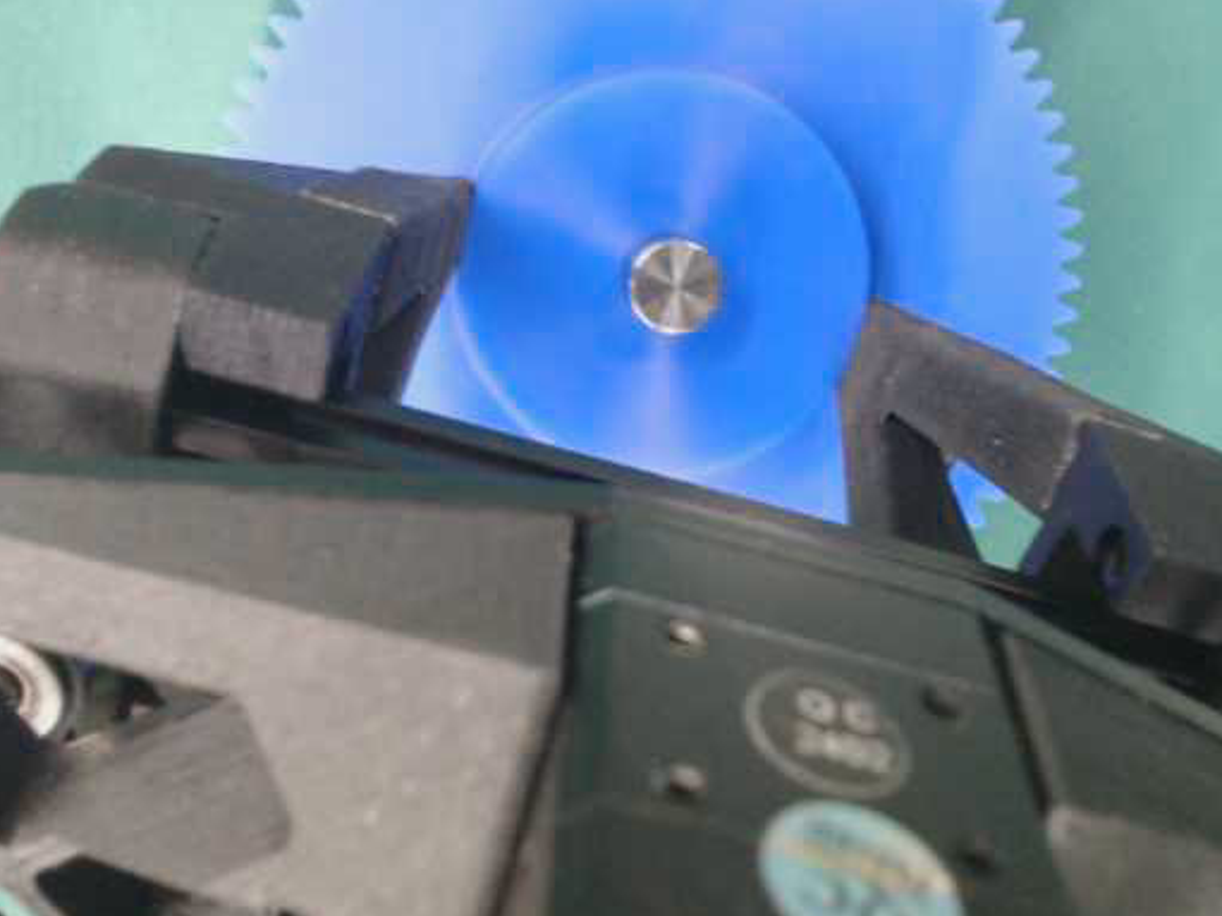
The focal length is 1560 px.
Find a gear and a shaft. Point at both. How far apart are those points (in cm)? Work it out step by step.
Gear: pixel (670, 15), depth ≈ 17.7 cm
Shaft: pixel (675, 285), depth ≈ 17.8 cm
Difference in the image plane ≈ 3.1 cm
Depth difference = 17.8 − 17.7 = 0.1 cm
Straight-line distance = √(difference in the image plane² + depth difference²) = √(3.1² + 0.1²) = 3.1 cm
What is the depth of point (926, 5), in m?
0.18
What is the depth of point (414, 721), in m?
0.09
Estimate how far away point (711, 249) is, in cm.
17.8
